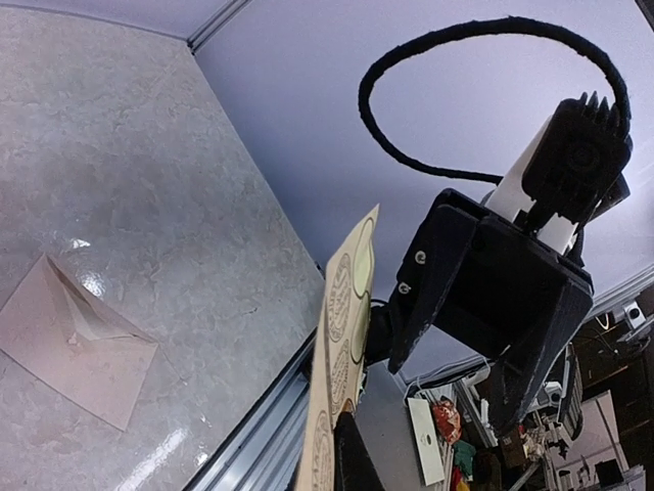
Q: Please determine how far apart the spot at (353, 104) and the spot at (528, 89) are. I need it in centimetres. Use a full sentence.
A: In the real scene, the spot at (353, 104) and the spot at (528, 89) are separated by 36.5 centimetres, point to point.
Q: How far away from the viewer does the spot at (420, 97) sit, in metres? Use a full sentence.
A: Looking through the camera, the spot at (420, 97) is about 0.667 metres away.
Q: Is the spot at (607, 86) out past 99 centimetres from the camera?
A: No.
